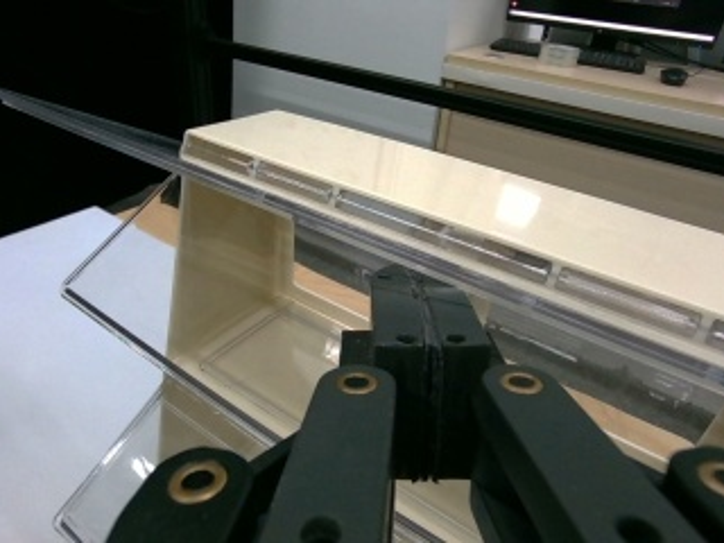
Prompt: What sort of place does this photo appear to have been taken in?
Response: an indoor office or lab

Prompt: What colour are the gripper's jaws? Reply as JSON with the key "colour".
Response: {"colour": "black"}

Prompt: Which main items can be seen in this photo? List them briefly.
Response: gripper, cream case with clear flaps, monitor, keyboard, mouse

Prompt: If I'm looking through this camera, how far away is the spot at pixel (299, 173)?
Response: 20.3 centimeters

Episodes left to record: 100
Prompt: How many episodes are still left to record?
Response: 100 episodes

